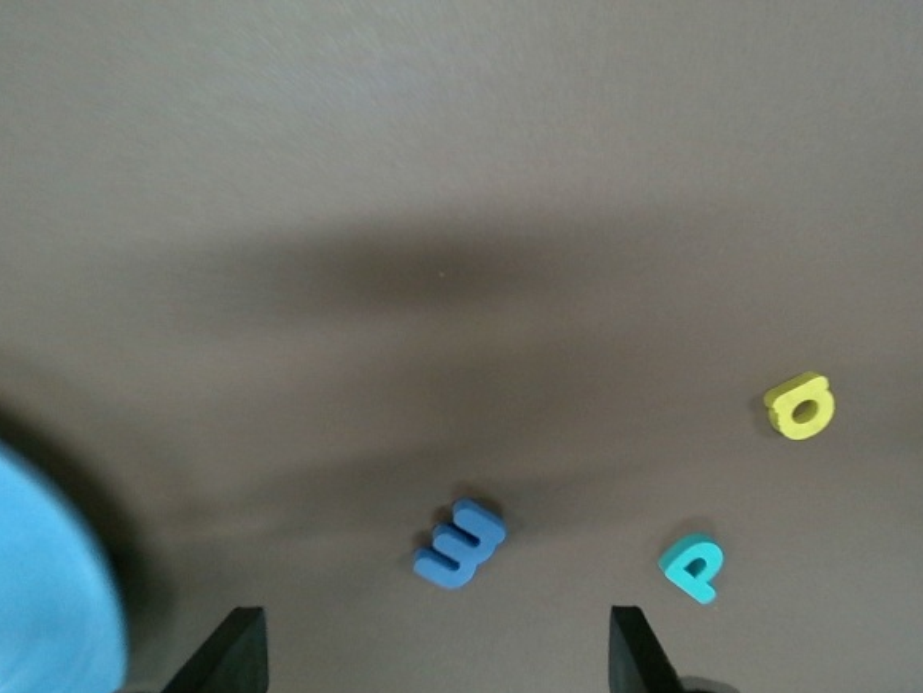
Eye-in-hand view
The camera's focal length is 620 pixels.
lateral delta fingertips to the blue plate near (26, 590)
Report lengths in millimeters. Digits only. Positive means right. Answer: -158
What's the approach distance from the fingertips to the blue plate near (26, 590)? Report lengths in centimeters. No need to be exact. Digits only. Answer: 6
